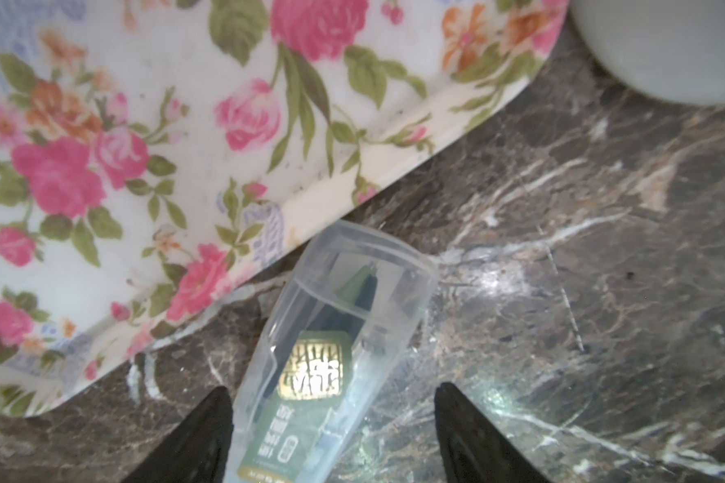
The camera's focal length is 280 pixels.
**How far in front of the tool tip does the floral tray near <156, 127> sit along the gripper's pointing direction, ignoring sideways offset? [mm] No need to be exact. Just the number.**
24

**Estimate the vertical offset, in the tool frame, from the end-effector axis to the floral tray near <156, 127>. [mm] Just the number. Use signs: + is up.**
80

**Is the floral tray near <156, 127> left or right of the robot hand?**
left

